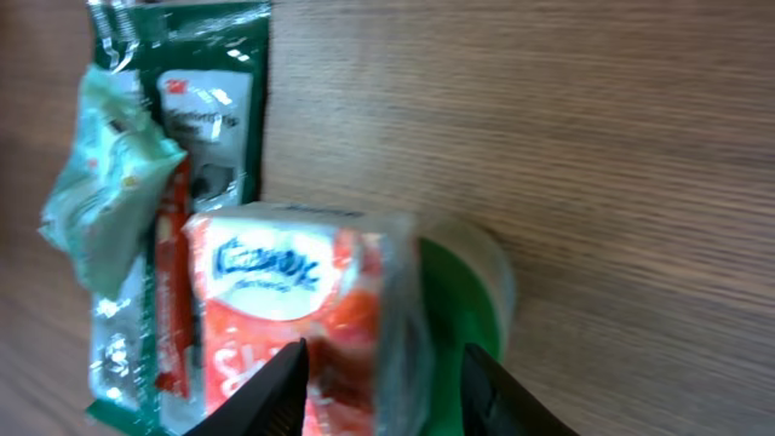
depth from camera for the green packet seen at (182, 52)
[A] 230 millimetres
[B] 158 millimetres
A

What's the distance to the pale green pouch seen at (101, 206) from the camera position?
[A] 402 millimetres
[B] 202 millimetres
B

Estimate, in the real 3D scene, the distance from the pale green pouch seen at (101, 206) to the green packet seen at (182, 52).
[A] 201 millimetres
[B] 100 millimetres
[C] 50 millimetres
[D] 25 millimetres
B

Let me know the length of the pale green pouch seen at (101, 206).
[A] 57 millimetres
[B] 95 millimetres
B

